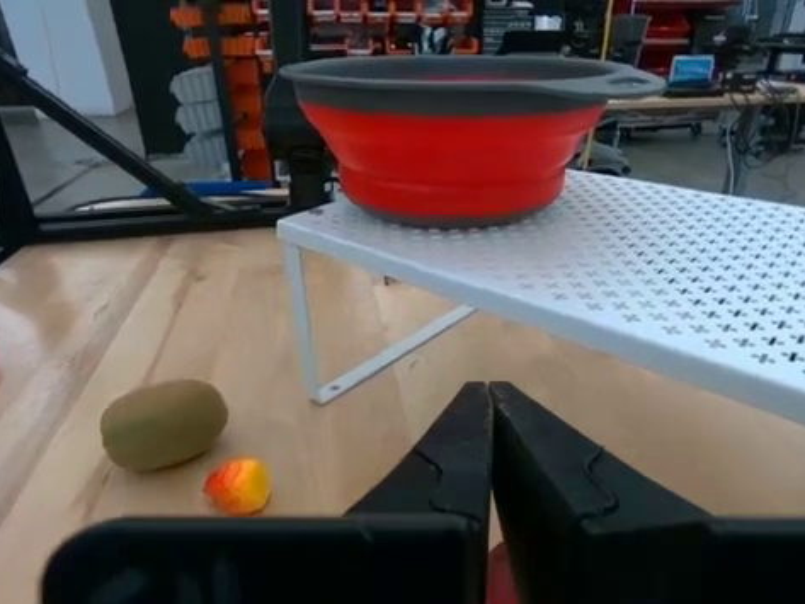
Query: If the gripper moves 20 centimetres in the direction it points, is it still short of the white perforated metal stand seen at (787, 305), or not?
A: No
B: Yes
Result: A
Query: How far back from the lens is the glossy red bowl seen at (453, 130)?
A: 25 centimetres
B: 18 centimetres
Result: A
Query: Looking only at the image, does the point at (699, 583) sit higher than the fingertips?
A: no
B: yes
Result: A
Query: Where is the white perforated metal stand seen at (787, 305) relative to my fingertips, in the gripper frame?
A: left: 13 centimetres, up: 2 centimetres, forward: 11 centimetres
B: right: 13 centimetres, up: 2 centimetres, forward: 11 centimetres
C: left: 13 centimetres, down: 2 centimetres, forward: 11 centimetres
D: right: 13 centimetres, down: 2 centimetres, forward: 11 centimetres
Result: D
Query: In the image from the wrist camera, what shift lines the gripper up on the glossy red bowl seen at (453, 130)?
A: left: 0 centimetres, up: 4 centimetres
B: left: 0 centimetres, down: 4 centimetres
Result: A
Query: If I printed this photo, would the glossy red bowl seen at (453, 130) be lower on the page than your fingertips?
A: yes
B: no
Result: B
